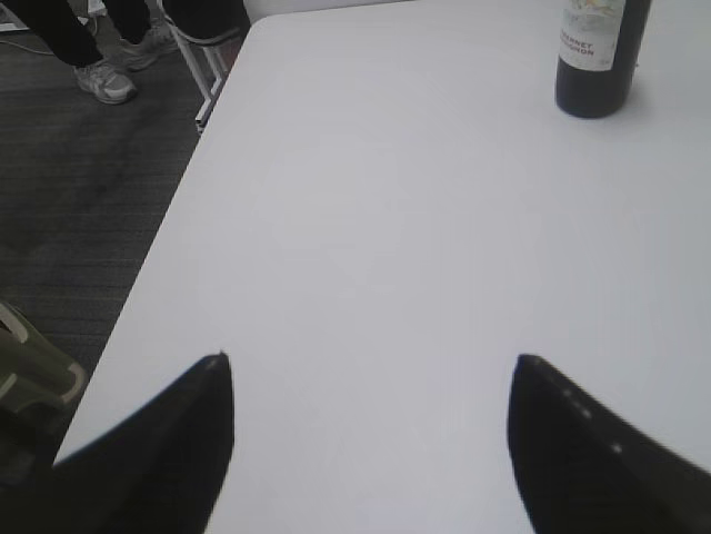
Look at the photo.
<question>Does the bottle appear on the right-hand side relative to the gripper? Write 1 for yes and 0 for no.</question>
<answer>1</answer>
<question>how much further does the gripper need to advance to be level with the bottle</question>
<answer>The bottle lies ahead of the gripper tips, along the gripper axis, by 28.4 centimeters.</answer>
